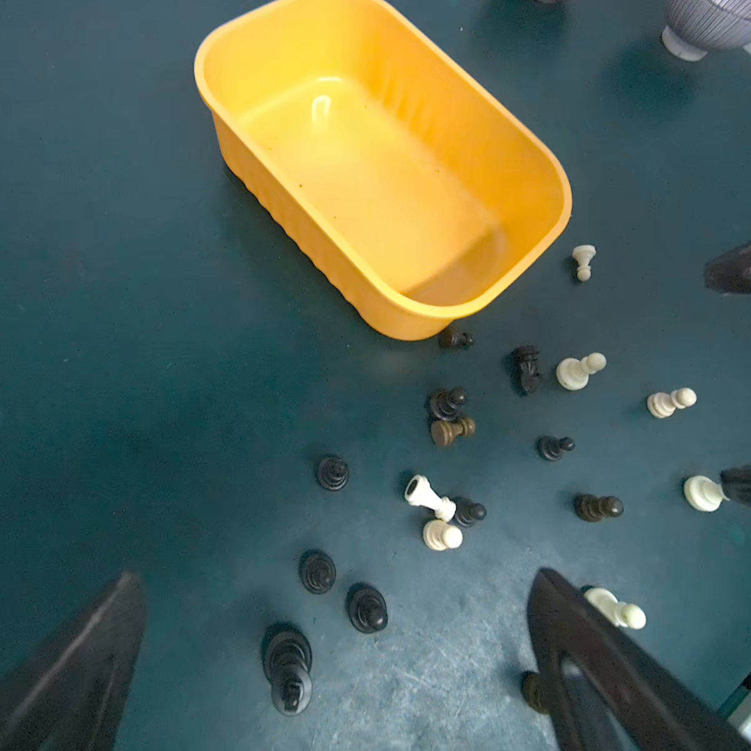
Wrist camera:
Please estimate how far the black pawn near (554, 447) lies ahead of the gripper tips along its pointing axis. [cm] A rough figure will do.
The black pawn near (554, 447) is 16 cm ahead.
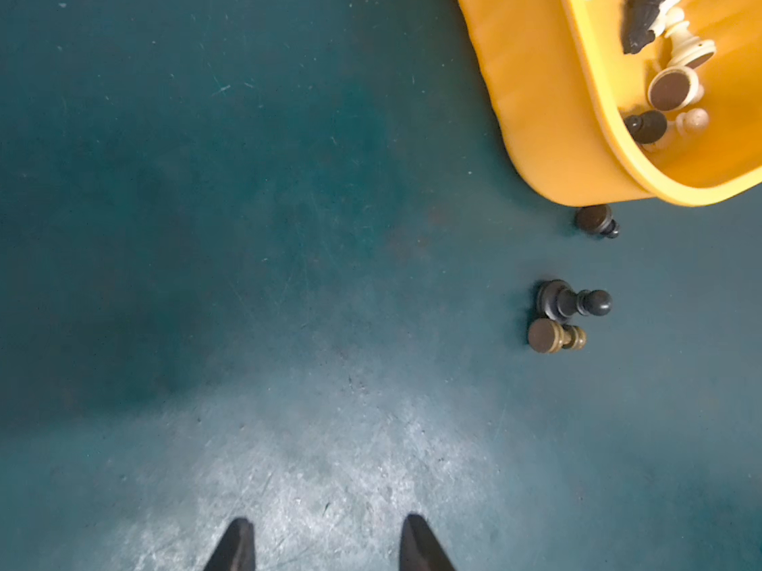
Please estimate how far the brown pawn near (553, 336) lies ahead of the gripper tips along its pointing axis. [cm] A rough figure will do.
The brown pawn near (553, 336) is 12 cm ahead.
